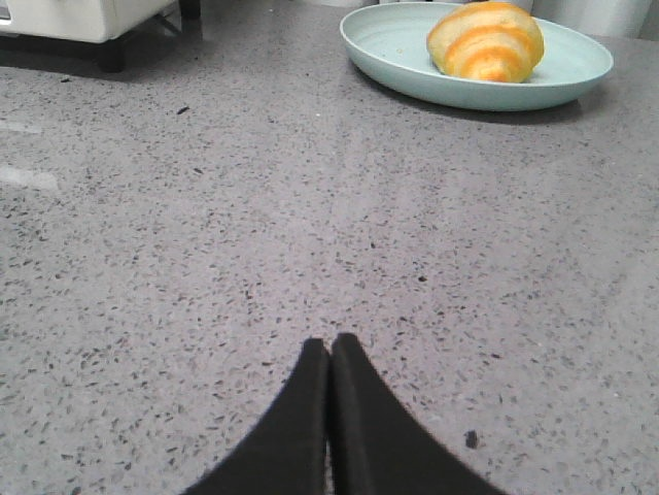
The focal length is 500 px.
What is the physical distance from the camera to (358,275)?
204 mm

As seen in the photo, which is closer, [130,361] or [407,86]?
[130,361]

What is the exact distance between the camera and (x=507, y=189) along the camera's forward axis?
0.265m

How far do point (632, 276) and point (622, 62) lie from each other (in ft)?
1.049

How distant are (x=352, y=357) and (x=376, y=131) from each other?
0.228 metres

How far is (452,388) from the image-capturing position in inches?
6.46

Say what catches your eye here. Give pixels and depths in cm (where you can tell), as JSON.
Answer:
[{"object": "pale green plate", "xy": [392, 57]}, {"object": "bread", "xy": [486, 40], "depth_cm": 34.6}]

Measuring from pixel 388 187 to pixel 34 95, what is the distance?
8.99 inches

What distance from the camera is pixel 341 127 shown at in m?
0.311

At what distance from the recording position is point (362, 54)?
1.131 ft

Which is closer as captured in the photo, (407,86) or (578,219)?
(578,219)

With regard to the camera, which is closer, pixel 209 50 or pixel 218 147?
pixel 218 147

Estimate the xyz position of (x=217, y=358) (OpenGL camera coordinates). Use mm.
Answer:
(-38, -40, -167)

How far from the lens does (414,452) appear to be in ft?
0.227

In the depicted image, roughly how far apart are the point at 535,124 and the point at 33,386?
30.9 centimetres

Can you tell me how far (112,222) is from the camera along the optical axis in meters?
0.221

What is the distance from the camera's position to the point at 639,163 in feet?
0.975

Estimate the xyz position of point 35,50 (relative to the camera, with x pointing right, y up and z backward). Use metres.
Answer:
(-0.213, 0.134, -0.364)
